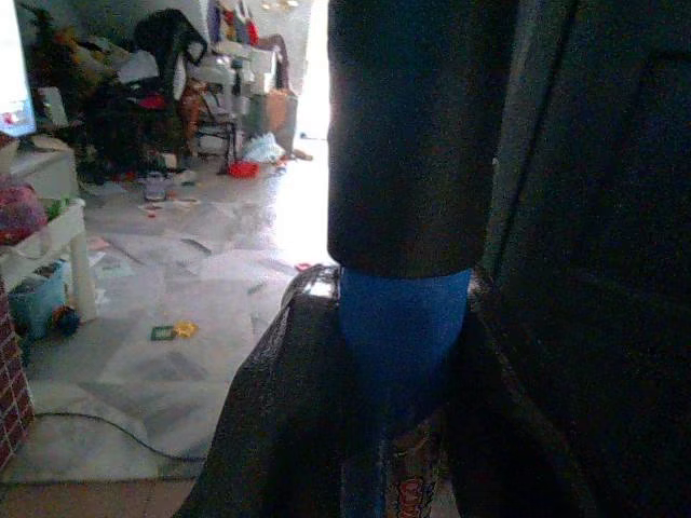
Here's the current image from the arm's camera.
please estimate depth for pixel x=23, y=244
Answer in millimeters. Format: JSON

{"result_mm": 1024}

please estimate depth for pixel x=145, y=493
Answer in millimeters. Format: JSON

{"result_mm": 922}

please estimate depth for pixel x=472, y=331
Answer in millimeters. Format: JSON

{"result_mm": 69}

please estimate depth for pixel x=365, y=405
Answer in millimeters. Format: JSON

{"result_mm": 73}

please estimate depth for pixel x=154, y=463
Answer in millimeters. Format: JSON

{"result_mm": 989}

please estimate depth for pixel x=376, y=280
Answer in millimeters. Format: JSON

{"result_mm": 64}

